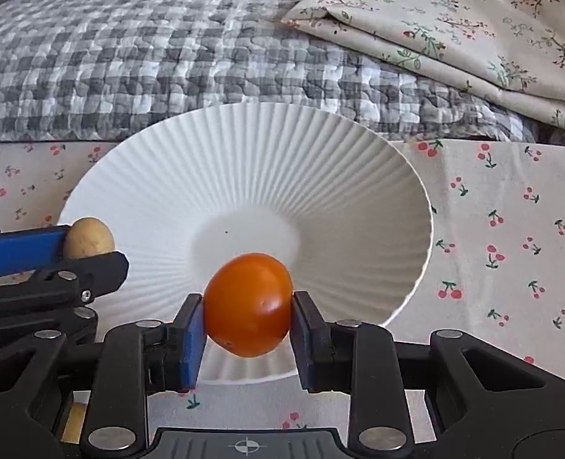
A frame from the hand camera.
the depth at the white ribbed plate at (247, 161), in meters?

about 0.321 meters

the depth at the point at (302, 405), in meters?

about 0.220 meters

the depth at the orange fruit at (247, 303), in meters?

about 0.130 meters

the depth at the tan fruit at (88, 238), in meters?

about 0.195 meters

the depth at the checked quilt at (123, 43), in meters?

about 0.387 meters

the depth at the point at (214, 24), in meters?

about 0.408 meters

